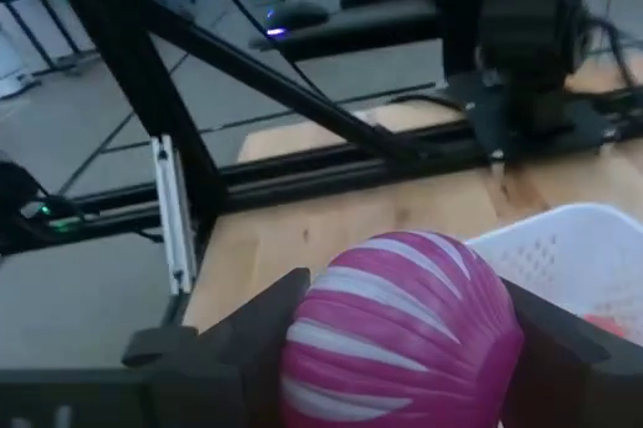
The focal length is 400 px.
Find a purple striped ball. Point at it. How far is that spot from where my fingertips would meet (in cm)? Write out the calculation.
Where the fingertips would meet: pixel (393, 280), depth ~ 10.9 cm
Purple striped ball: pixel (407, 338), depth ~ 6.9 cm
Ahead = object depth - fingertip depth = 6.9 - 10.9 = -4.0 cm
Right of the fingertips ~ -0.1 cm
Down from the fingertips ~ 0.3 cm
Total distance = sqrt(ahead**2 + right**2 + down**2) = sqrt((-4.0)**2 + (-0.1)**2 + 0.3**2) = 4.0 cm
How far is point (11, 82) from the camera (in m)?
4.032
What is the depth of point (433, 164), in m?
0.421
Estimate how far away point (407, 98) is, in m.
0.564
